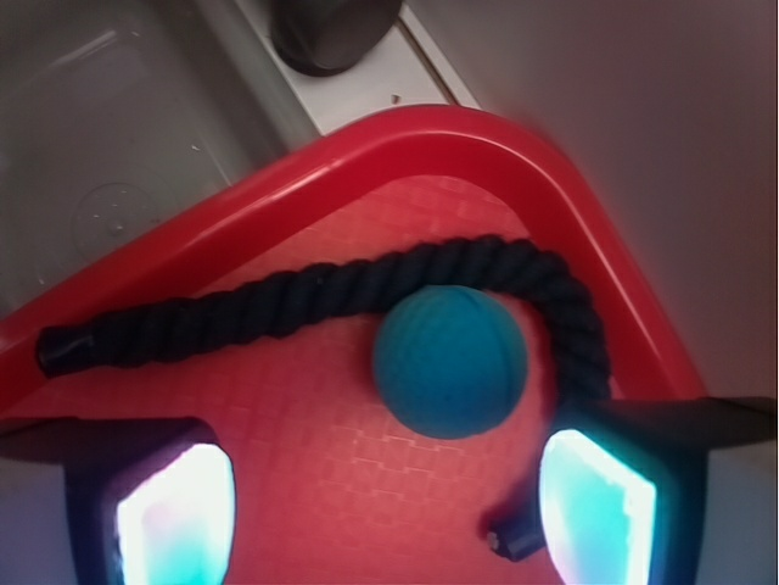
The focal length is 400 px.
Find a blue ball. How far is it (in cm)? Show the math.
Pixel: (449, 361)
Edges: (374, 363), (527, 363)
Size in pixels = 527 - 374 = 153 px
True size: about 4.0 cm
Depth = focal length * true size / size in pixels = 400 * 4.0 / 153 = 10.5 cm
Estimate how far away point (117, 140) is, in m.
0.167
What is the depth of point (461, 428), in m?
0.103
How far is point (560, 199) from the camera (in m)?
0.126
